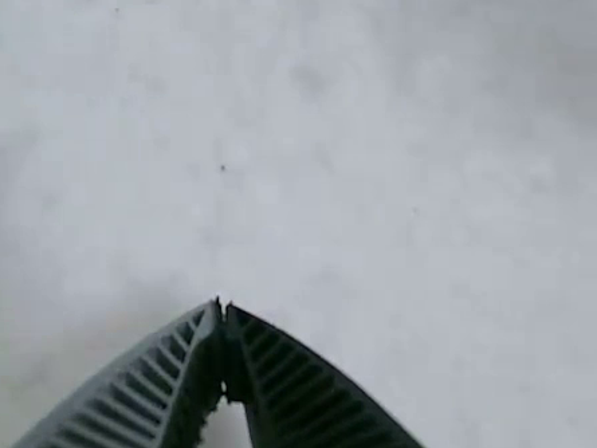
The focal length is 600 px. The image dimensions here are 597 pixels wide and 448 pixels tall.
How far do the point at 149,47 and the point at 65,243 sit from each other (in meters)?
0.054

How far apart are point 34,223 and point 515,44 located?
0.124m

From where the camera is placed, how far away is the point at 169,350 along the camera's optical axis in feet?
0.372

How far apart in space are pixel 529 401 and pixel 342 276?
0.046 metres

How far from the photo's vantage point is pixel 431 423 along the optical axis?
134 mm

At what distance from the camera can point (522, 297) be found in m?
0.135

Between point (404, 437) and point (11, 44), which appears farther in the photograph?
point (11, 44)

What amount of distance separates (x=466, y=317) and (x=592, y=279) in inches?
1.06

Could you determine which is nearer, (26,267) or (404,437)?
(404,437)

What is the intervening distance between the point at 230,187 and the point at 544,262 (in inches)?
2.82

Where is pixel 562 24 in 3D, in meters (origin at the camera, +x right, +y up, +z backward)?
(0.059, 0.045, -0.141)

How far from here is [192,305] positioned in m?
0.143

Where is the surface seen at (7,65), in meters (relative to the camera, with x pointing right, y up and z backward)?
(-0.078, 0.042, -0.156)

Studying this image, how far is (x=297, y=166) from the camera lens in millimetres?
143

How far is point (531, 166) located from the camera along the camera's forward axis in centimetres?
13.8

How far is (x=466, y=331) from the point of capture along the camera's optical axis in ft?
0.445

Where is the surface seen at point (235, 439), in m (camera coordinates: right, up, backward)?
(-0.014, -0.049, -0.139)

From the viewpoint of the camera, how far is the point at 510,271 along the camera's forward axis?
13.6cm

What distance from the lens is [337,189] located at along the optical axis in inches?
5.54
